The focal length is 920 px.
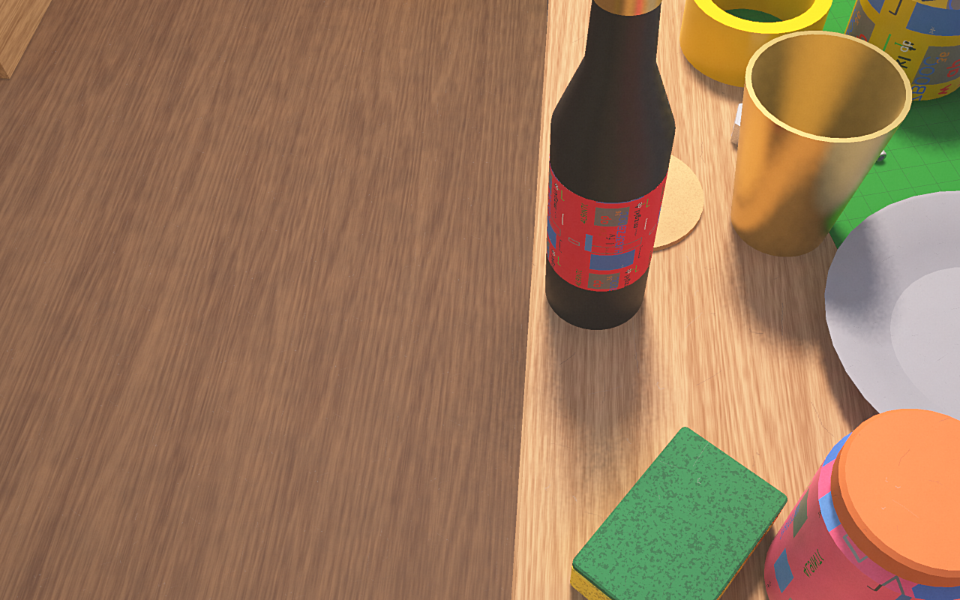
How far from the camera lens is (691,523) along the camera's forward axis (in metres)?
0.439

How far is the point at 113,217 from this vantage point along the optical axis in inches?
71.20

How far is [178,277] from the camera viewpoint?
1.719 metres

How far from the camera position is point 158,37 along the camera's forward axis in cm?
211.1

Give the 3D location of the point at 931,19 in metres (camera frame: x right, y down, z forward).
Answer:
(0.283, -0.176, 0.576)

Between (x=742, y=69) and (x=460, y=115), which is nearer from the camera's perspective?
(x=742, y=69)

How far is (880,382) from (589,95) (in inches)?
9.15

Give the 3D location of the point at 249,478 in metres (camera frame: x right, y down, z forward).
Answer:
(-0.372, 0.289, 1.484)

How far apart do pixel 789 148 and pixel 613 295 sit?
4.75 inches

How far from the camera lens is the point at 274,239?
5.780 ft

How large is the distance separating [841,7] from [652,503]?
448 mm

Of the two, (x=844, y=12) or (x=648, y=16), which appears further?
(x=844, y=12)

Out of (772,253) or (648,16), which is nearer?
(648,16)

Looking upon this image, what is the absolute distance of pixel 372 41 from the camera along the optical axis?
6.807 feet

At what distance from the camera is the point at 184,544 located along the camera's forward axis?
142.6 centimetres

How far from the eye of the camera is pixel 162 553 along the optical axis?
1.419 m

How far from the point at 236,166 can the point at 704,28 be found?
1403 millimetres
